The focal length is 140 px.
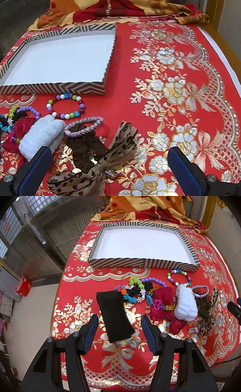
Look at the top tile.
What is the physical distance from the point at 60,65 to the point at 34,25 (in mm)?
426

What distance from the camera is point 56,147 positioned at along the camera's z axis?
196 millimetres

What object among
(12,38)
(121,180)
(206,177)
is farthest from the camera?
(12,38)

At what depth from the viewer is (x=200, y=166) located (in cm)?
17.3

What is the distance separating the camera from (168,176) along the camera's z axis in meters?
0.172

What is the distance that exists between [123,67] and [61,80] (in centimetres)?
13.9

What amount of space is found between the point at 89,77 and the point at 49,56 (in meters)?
0.166

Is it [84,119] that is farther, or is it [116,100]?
[116,100]

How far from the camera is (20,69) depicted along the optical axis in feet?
1.115

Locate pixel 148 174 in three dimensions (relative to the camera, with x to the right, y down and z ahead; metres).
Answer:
(0.042, 0.107, 0.176)

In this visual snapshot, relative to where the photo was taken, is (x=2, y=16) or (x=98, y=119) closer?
(x=98, y=119)

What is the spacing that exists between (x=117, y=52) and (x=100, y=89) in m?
0.137

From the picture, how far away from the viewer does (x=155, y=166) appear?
182mm

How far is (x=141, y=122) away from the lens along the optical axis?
0.225m

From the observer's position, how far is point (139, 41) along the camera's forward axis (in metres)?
0.364

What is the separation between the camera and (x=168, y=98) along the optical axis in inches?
9.77

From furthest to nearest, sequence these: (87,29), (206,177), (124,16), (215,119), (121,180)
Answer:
(124,16) → (87,29) → (215,119) → (121,180) → (206,177)

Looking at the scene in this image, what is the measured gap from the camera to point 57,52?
0.361 m

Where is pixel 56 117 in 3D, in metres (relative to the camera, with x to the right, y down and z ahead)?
(-0.115, 0.033, 0.234)

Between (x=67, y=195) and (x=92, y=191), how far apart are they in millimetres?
39

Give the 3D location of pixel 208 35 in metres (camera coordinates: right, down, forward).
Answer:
(0.306, -0.219, 0.380)

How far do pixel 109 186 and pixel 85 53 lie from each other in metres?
0.301

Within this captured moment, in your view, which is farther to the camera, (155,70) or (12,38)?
(12,38)
